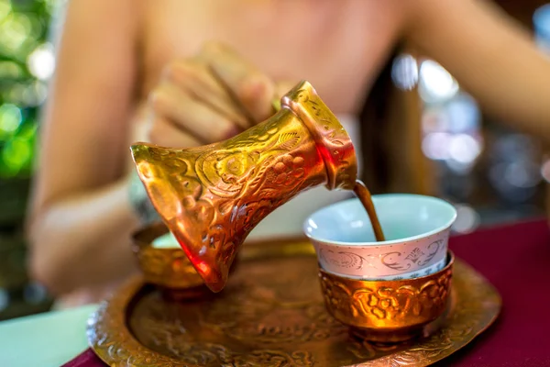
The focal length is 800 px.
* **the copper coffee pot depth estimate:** 33.0cm
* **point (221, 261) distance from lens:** 32.6cm
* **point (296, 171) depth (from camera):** 33.7cm
